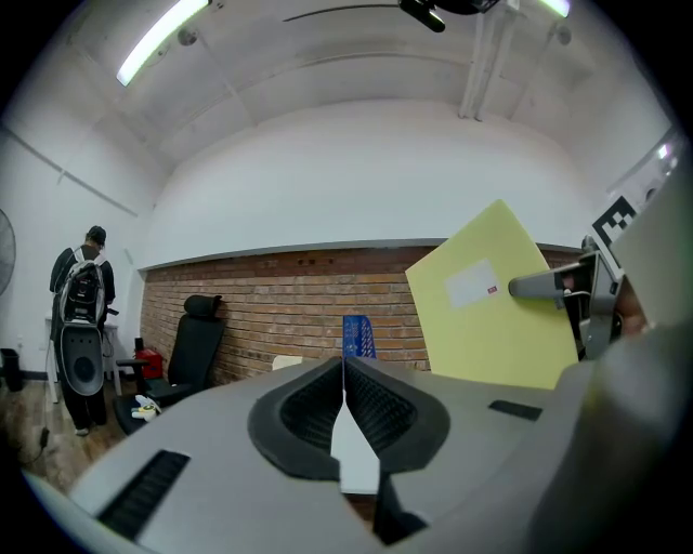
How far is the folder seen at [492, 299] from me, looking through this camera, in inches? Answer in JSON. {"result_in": 7.5}
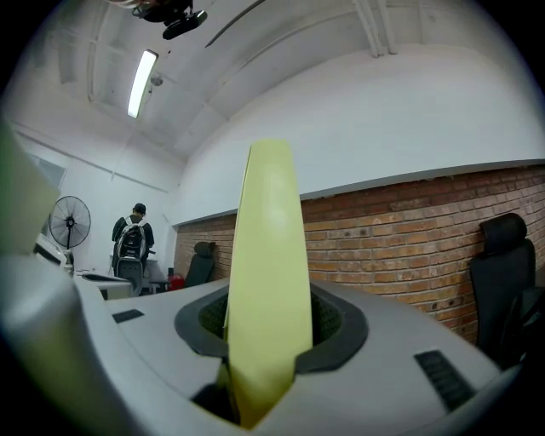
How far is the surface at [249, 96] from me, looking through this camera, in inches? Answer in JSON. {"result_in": 56.0}
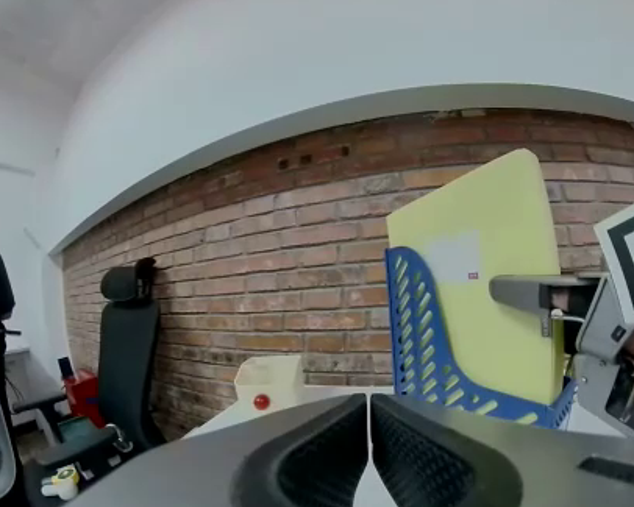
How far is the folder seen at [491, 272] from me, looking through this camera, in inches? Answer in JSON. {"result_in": 7.8}
